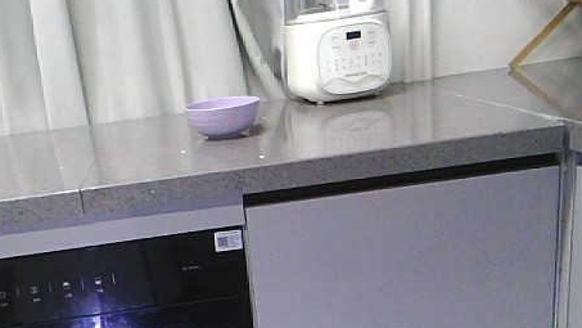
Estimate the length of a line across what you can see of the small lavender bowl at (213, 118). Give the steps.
Physical size ~ 11.4 cm
Opposite edges: (189, 121), (255, 114)
Size in the image = sqrt((255 - 189)**2 + (121 - 114)**2) = 66 px
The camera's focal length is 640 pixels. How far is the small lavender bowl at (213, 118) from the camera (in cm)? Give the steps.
Distance = focal length * physical size / size in the image = 640 * 11.4 / 66 = 110.5 cm
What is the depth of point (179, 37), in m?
1.486
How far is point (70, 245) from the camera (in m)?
0.933
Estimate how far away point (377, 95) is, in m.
1.371
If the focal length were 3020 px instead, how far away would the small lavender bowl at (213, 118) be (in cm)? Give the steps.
Distance = focal length * physical size / size in the image = 3020 * 11.4 / 66 = 521.6 cm
